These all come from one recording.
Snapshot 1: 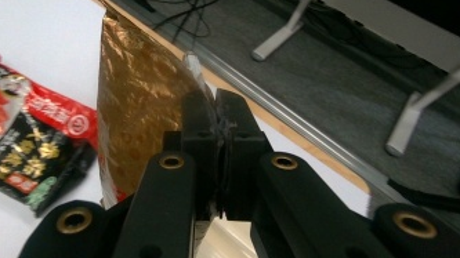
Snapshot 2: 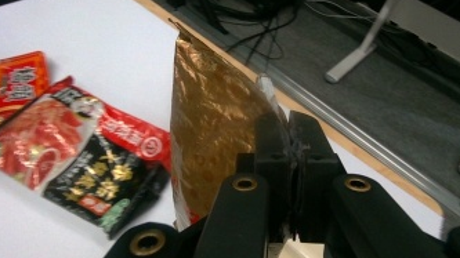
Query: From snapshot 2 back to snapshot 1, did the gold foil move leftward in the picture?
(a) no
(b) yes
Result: b
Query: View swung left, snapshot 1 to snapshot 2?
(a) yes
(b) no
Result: a
